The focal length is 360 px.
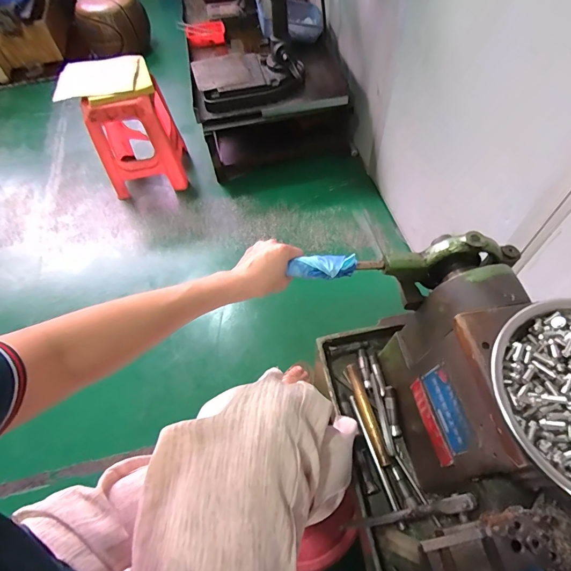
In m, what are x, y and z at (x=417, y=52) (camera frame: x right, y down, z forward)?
(0.448, -0.793, 1.239)

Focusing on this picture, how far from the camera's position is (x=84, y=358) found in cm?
34.2

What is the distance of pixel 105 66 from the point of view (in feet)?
5.667

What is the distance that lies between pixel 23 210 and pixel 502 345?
2.269 metres

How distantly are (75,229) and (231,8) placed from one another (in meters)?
1.684

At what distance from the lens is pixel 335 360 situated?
677 millimetres

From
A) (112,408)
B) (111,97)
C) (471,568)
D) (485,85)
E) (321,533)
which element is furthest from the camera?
(111,97)

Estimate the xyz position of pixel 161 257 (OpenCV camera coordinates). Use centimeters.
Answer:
(-61.6, -13.8, 181.2)

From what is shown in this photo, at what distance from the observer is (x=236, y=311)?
148.4cm

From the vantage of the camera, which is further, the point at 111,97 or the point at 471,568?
the point at 111,97

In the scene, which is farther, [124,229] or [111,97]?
[124,229]

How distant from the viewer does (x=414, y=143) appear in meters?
1.425

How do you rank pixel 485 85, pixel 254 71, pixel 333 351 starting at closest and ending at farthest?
pixel 333 351
pixel 485 85
pixel 254 71

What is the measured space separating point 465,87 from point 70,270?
1802 millimetres

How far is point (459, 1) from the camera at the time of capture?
3.353 ft

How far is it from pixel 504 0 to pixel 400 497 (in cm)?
117.1

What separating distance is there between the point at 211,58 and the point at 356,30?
2.487 feet

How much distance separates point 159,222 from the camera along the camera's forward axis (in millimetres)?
1767

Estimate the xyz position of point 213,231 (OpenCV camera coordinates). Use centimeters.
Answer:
(-37.5, -28.5, 190.6)

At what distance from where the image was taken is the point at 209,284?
1.381 ft

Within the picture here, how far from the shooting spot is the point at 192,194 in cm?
206.4

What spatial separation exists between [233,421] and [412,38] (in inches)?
54.61
